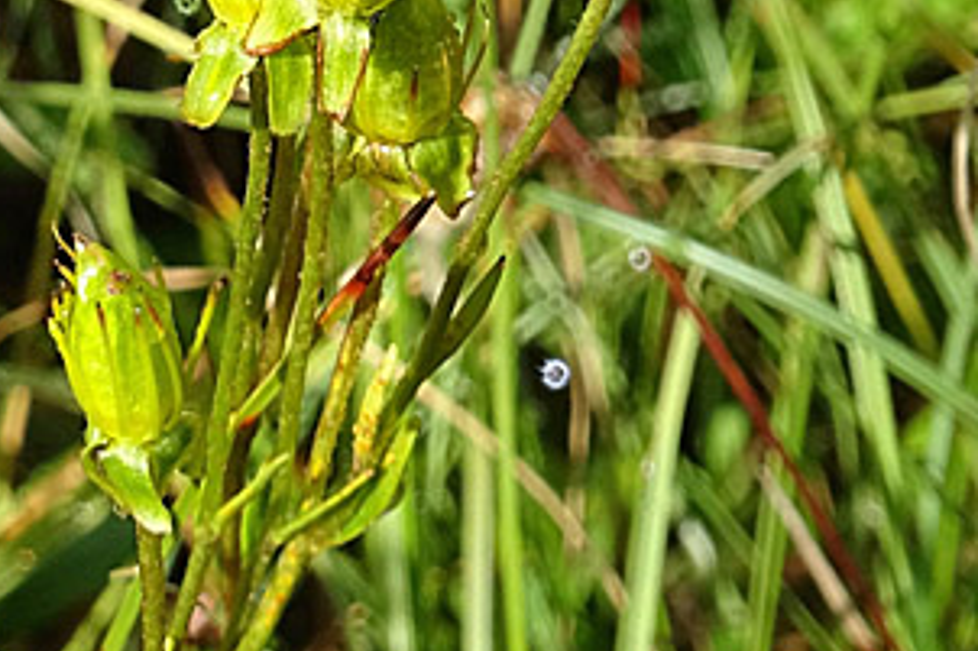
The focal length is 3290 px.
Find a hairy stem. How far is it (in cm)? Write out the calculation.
Pixel: (231, 357)
Endpoints: (179, 636), (263, 72)
Apparent span = √((263 - 179)² + (636 - 72)²) = 570 px
Actual span ≈ 2.6 cm
Distance from the camera = focal length × actual span / apparent span = 3290 × 2.6 / 570 = 15.0 cm
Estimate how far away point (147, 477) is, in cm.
15.0
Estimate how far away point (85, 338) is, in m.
0.147
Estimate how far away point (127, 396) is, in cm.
14.8
